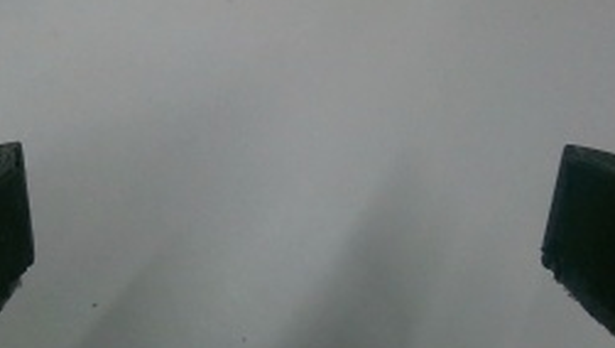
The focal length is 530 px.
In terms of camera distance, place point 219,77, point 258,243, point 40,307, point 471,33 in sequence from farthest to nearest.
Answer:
point 471,33 > point 219,77 > point 258,243 > point 40,307

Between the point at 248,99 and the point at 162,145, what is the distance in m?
0.03

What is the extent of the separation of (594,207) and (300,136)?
0.287 feet

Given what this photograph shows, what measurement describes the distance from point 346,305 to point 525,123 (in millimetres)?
91

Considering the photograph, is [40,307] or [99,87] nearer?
[40,307]

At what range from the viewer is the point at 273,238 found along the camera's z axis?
0.464 feet

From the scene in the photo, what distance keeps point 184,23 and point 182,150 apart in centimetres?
5.0

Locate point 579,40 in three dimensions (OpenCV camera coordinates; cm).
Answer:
(10.2, -5.1, 21.1)

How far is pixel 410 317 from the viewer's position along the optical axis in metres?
0.14

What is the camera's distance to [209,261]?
0.13 meters

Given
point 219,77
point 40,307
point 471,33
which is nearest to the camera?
point 40,307

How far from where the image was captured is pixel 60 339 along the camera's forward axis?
117 millimetres

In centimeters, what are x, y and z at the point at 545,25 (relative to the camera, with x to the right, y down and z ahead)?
(9.0, -5.7, 21.1)

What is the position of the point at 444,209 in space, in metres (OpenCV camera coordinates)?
(0.038, 0.010, 0.159)

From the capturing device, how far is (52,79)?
0.487ft

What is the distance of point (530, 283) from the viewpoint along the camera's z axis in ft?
0.51

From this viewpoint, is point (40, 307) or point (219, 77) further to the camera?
point (219, 77)

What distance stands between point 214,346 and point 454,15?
0.482ft

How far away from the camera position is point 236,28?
0.572 feet

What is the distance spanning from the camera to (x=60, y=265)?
0.12 metres

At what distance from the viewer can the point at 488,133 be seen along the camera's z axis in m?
0.18

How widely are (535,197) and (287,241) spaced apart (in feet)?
0.26

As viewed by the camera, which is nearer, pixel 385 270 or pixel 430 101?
pixel 385 270
